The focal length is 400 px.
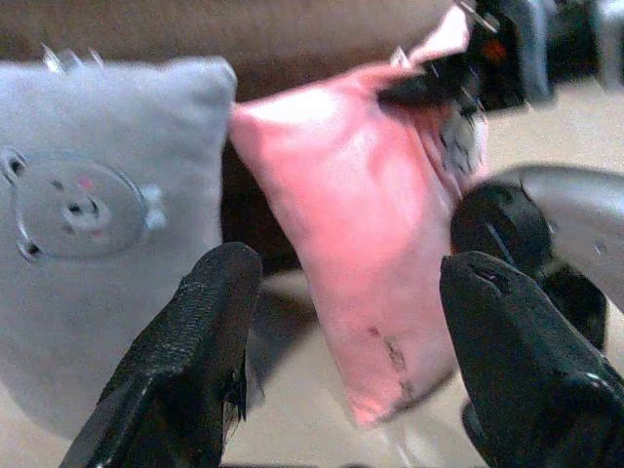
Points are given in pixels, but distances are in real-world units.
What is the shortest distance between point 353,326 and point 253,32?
0.940ft

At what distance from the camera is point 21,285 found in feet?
0.85

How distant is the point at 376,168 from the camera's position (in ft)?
1.10

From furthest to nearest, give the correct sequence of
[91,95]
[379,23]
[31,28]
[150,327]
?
[379,23]
[31,28]
[91,95]
[150,327]

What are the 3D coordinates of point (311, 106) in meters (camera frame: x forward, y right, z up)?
(0.325, -0.003, 0.104)

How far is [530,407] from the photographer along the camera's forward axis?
0.06m

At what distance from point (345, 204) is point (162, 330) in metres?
0.28

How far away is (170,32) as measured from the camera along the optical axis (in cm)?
30.4

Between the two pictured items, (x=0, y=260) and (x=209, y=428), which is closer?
(x=209, y=428)

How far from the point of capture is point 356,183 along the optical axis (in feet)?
1.10

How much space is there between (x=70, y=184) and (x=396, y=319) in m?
0.31

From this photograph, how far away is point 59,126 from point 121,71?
0.05 m

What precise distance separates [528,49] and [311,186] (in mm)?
177

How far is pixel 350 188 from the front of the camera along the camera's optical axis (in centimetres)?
33.4

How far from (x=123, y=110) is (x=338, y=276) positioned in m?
0.22

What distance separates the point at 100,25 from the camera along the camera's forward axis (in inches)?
11.68

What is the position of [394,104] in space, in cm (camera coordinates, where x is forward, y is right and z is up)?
(33.6, 6.7, 10.9)

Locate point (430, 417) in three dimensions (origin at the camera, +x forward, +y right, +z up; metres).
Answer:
(0.485, 0.141, -0.225)

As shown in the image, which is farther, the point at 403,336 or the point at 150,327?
the point at 403,336

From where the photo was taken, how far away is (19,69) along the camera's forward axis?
0.24 metres

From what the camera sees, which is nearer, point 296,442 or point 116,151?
point 116,151

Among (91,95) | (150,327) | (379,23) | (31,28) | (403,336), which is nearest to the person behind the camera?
(150,327)

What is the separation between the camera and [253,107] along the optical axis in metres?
0.31
